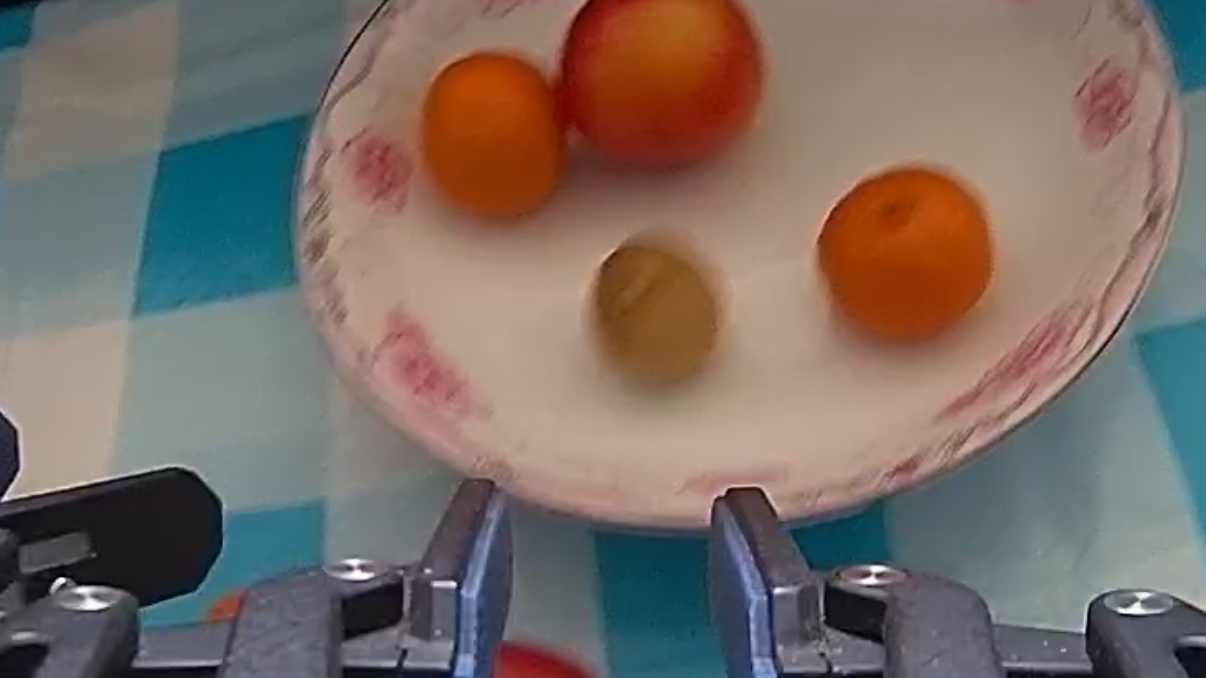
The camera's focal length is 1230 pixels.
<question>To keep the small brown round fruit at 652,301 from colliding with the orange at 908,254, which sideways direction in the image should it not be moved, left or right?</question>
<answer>right</answer>
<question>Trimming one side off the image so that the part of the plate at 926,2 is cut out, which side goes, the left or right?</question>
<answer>right</answer>
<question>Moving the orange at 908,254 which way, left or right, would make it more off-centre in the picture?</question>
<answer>right</answer>
